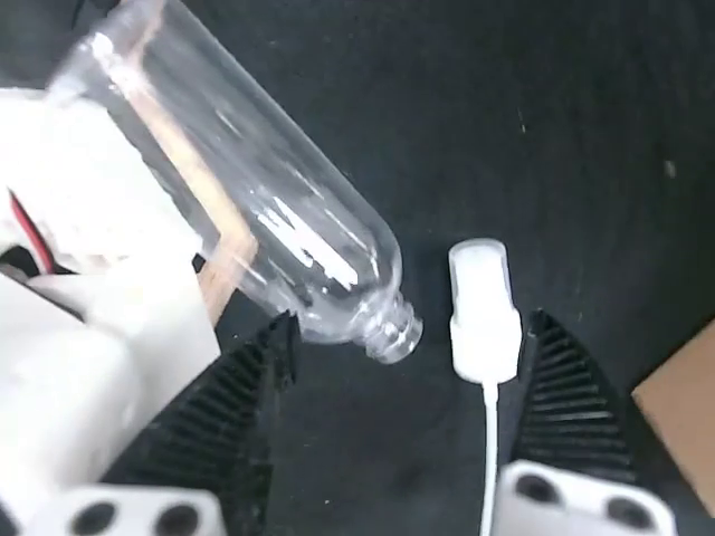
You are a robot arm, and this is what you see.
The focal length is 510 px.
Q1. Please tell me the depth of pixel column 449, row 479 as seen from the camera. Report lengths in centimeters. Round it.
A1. around 22 cm

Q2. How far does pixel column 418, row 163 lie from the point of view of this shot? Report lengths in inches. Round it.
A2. around 6 in

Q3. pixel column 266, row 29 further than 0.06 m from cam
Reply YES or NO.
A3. YES

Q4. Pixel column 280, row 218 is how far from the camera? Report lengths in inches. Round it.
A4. around 6 in

